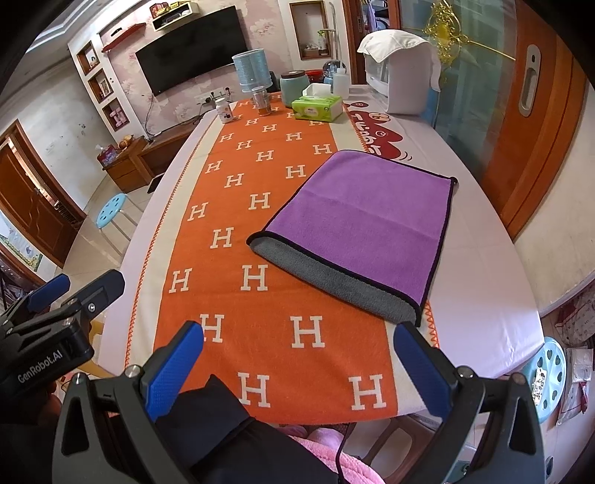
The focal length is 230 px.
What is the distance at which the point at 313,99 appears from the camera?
22.88 inches

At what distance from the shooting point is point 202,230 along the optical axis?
17.35 inches

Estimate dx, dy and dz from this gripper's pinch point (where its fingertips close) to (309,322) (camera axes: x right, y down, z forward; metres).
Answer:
(0.014, 0.056, 0.178)

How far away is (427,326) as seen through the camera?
272 mm

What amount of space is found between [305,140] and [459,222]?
433 millimetres

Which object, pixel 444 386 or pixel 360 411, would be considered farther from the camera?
pixel 360 411

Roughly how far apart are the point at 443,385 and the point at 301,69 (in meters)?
2.321

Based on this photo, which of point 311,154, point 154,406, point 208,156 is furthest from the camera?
point 208,156

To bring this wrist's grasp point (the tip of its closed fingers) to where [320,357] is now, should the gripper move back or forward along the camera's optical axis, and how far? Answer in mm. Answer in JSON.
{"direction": "forward", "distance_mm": 149}

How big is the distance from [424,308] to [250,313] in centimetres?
25.7

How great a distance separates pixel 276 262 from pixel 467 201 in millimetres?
412

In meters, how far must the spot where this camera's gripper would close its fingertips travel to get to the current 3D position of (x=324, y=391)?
0.186

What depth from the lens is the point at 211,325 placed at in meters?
0.326

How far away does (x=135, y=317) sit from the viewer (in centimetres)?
35.3

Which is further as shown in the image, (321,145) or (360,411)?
(321,145)

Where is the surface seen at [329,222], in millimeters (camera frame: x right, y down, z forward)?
(53, -57, 388)

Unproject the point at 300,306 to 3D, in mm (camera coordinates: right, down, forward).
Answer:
(3, 73, 322)

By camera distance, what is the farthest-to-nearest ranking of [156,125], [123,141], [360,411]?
[156,125] → [123,141] → [360,411]

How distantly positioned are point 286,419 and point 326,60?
2377 mm

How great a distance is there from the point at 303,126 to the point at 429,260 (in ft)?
1.748

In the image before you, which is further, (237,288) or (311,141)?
(311,141)

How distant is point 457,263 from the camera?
313mm

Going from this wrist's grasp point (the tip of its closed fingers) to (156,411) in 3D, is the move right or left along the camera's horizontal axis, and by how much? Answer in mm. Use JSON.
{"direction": "left", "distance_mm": 56}

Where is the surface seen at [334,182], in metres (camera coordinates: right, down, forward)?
(0.073, -0.148, 0.440)

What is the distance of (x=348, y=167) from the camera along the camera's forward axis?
0.461 meters

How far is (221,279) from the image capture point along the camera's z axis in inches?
14.54

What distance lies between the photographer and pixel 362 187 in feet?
1.387
